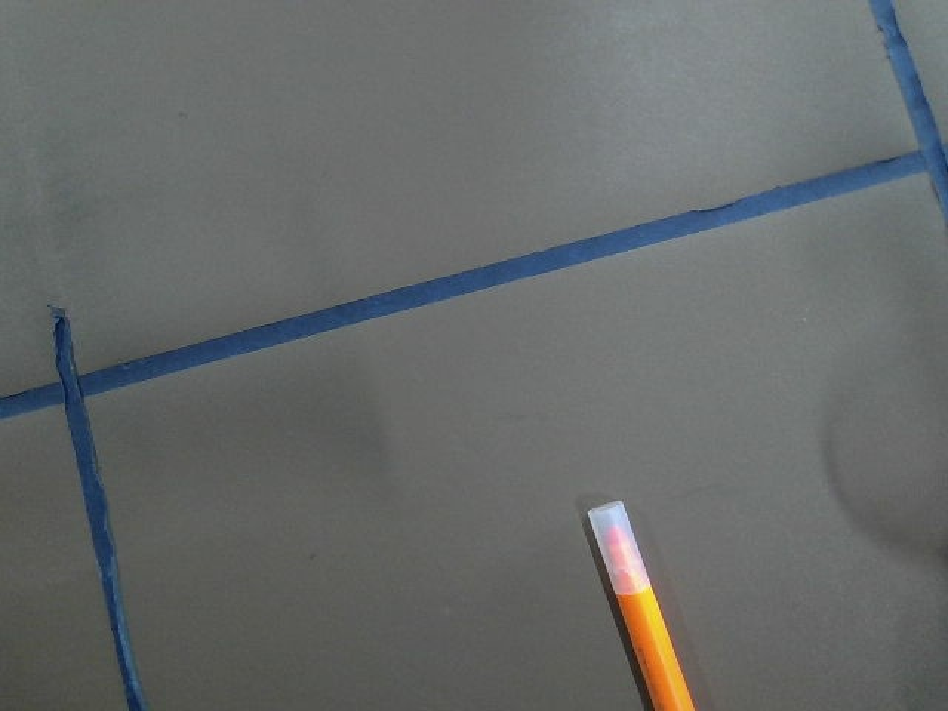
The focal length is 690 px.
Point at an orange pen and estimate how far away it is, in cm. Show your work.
Location: (624, 562)
Endpoints: (622, 616), (657, 604)
Size in the image = sqrt((657 - 622)^2 + (616 - 604)^2) = 37 px
Physical size ≈ 1.6 cm
Distance from the camera = focal length * physical size / size in the image = 690 * 1.6 / 37 = 29.8 cm
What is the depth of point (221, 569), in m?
0.305
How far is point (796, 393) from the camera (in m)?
0.302
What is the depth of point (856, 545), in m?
0.296
